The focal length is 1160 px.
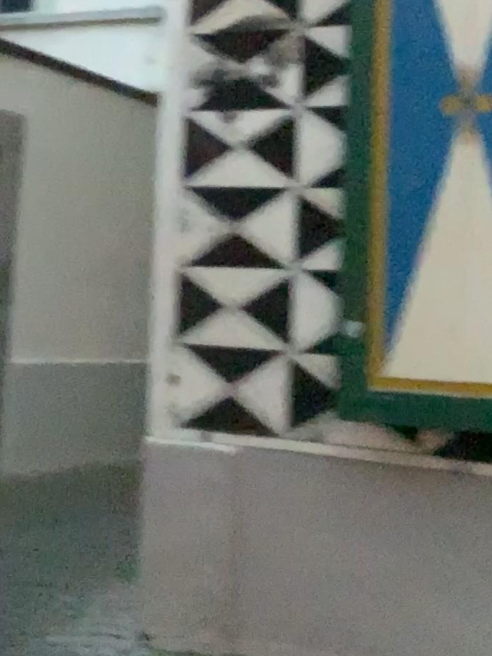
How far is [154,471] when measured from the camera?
3903 mm

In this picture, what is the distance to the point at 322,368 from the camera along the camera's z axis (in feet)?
12.3

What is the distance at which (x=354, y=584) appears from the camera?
3712 millimetres

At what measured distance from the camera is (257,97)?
3.81 m

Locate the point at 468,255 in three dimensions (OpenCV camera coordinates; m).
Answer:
(0.65, -0.22, 3.47)

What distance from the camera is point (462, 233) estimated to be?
3.47 metres

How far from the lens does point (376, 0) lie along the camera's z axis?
11.6ft

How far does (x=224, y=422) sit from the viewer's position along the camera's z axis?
3.89 meters

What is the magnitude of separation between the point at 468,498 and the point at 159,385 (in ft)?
3.49

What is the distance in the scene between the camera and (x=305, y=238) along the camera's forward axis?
12.3 ft

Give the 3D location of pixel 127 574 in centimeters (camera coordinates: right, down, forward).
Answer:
(-46, 94, 463)

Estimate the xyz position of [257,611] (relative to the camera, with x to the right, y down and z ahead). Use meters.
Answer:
(0.03, 0.89, 3.82)

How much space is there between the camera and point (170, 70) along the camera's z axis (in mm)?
3954
